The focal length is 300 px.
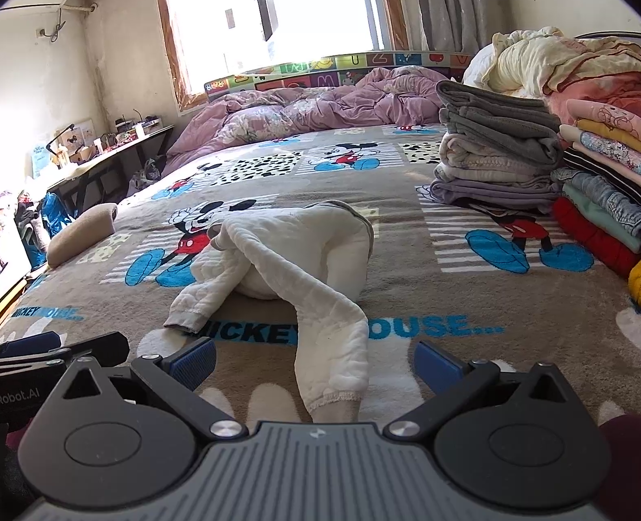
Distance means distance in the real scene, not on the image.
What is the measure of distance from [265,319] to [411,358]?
17.1 cm

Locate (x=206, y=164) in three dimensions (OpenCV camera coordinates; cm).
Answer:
(-48.1, -40.9, 117.9)

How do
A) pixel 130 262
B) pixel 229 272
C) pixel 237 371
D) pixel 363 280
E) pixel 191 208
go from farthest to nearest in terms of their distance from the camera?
pixel 191 208
pixel 130 262
pixel 229 272
pixel 363 280
pixel 237 371

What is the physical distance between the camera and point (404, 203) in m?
0.554

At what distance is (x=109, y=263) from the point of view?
0.549 metres

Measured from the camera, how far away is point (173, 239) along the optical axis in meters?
0.580

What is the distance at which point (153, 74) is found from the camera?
62.86 inches

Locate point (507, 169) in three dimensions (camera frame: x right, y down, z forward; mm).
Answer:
(341, -169, 462)

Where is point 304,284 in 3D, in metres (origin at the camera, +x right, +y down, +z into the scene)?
(-0.013, 0.020, 0.244)

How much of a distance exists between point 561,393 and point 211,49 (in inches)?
87.40

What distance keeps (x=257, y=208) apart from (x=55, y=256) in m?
0.610

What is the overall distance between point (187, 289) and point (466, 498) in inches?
15.44

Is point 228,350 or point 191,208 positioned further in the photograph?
point 191,208

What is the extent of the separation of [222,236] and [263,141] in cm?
123.6

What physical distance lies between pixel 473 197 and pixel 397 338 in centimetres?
36.4

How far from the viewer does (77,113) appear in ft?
4.854

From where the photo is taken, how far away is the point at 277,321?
0.341 metres

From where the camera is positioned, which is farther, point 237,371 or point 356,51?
point 356,51

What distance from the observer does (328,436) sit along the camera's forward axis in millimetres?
54

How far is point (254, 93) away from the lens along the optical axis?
1554 mm

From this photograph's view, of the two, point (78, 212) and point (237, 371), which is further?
point (78, 212)

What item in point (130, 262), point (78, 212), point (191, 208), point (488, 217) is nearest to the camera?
point (488, 217)

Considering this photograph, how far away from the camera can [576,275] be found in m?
0.304
